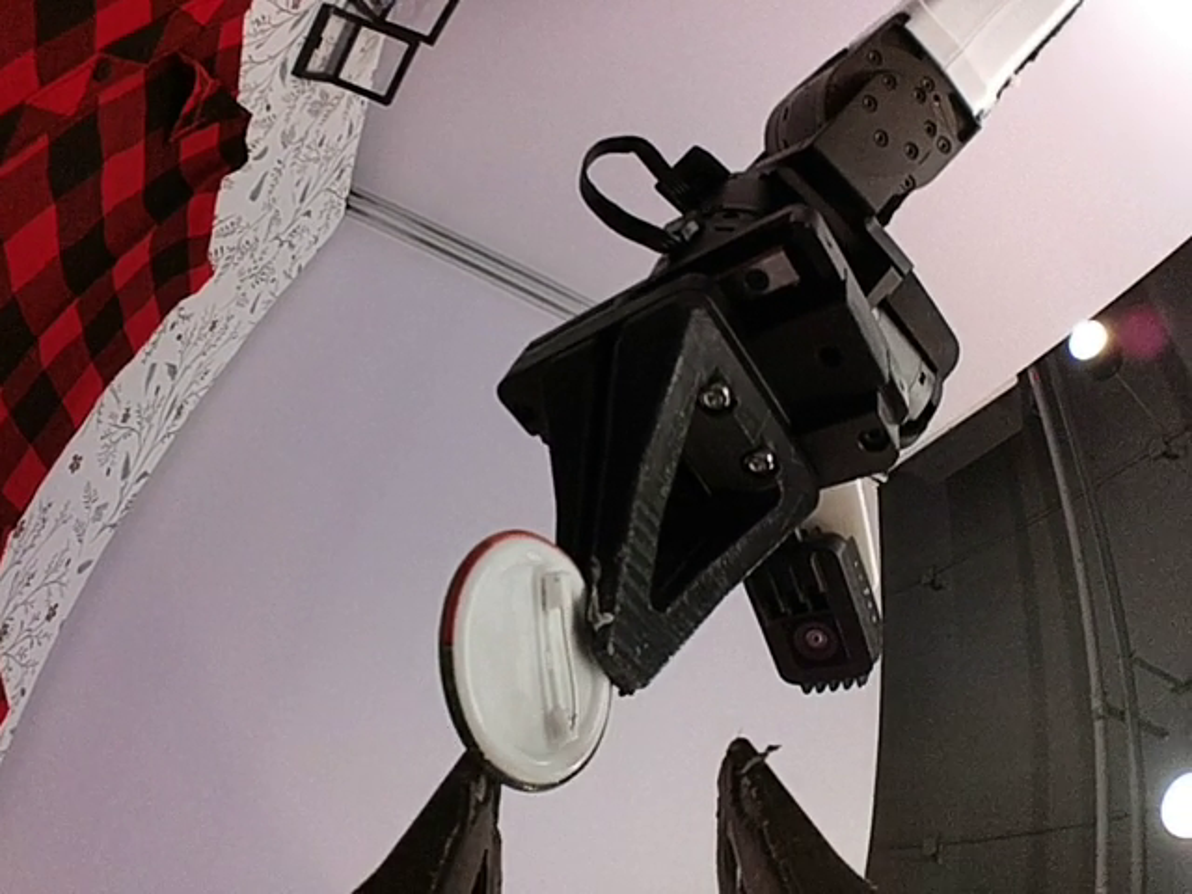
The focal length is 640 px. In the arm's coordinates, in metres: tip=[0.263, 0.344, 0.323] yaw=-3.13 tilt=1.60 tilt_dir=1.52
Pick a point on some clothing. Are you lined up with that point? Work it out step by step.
Clothing: pixel (121, 120)
Where the gripper would land, going straight down: (554, 753)
Offset right in the image ≈ -0.013 m
Offset up in the image ≈ -0.261 m, ignoring height (the point only appears above the landing spot because of the viewpoint)
Image right, in the arm's axes = (cos(yaw), sin(yaw)) = (cos(-3.13), sin(-3.13)) = (-1.000, -0.012)
Image up, in the arm's axes = (-sin(yaw), cos(yaw)) = (0.012, -1.000)
Move = offset right · image right + offset up · image up = -0.013 · (-1.000, -0.012) + (-0.261) · (0.012, -1.000) = (0.010, 0.261) m
New position = tip + move = (0.263, 0.344) + (0.010, 0.261) = (0.273, 0.605) m
Distance to move = √(0.010² + 0.261²) = 0.261 m
Lined up (within 0.02 m)? 0.261 ≥ 0.02, so no
